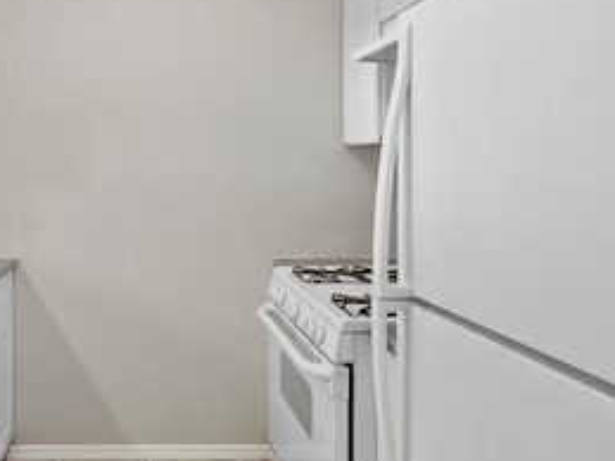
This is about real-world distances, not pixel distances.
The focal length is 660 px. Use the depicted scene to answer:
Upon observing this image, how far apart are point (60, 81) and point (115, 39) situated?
0.31 metres

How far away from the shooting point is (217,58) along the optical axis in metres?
2.89

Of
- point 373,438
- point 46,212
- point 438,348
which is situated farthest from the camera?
point 46,212

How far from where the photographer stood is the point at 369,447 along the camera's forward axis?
188 centimetres

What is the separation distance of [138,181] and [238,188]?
0.45 metres

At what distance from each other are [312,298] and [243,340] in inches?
38.4

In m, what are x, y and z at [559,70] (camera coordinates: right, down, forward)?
(0.31, -0.21, 0.94)

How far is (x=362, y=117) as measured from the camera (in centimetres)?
281

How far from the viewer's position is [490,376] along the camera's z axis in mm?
1111

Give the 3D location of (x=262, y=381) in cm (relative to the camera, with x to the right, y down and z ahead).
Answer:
(-23, 67, 307)

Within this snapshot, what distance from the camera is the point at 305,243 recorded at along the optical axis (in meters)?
3.05

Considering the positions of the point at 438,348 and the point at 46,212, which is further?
the point at 46,212

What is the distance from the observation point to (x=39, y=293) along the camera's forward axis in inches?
110

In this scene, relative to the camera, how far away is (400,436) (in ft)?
4.61

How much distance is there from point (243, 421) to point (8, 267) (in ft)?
4.12

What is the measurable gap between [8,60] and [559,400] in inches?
99.9

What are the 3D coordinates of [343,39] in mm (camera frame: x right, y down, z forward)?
(135, -857, 2995)

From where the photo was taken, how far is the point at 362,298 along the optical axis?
7.08ft

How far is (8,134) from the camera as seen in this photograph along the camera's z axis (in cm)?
270

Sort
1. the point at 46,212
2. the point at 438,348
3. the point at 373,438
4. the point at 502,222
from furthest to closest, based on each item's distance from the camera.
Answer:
the point at 46,212
the point at 373,438
the point at 438,348
the point at 502,222

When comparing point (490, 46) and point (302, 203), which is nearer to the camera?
point (490, 46)

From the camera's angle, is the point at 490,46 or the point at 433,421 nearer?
the point at 490,46

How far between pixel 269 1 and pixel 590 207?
231cm
